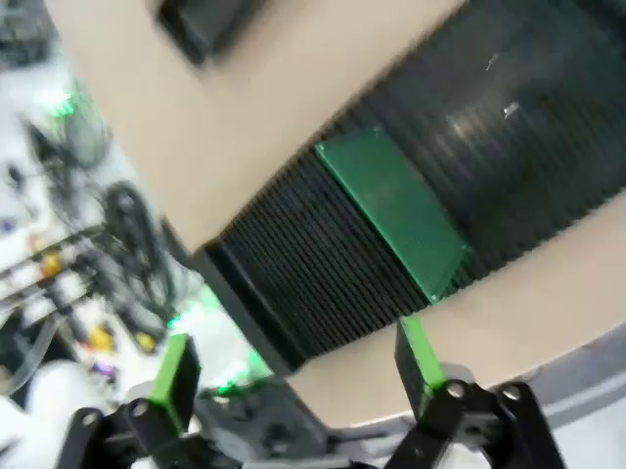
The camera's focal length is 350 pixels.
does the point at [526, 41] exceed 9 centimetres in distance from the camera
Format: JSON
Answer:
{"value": true}
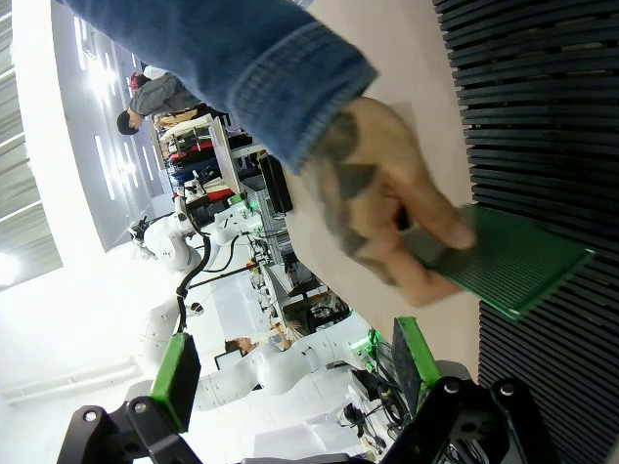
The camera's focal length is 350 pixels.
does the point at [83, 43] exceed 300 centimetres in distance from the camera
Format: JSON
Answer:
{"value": true}
